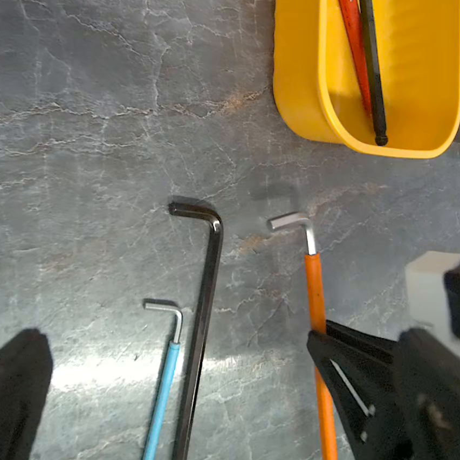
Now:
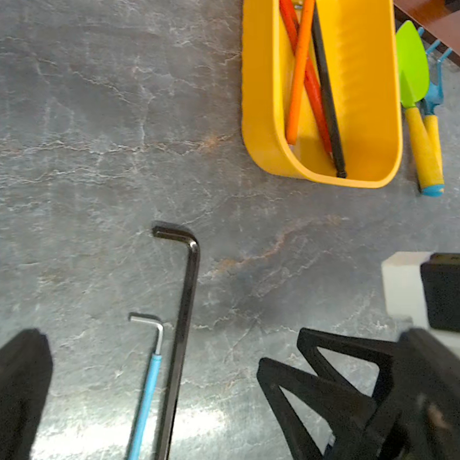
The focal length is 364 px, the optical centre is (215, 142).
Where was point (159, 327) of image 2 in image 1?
[177, 313]
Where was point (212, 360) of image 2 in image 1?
[235, 344]
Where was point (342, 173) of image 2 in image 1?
[382, 138]
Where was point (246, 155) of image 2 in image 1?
[276, 117]
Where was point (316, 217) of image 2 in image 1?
[353, 186]
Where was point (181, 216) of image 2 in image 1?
[201, 189]
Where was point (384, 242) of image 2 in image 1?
[423, 211]
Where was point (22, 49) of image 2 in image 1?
out of view
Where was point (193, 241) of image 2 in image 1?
[215, 219]
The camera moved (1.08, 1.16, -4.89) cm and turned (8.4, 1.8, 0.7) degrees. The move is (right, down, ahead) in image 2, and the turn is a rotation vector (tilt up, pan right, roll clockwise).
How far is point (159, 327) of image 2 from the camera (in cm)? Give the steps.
Match in image 1: (177, 313)
Lens distortion: small, but non-square pixels can throw off triangulation
Depth by eye ≈ 26.9 cm
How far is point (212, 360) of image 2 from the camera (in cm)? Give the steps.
Match in image 1: (235, 344)
Lens distortion: small, but non-square pixels can throw off triangulation
Depth by eye ≈ 29.1 cm
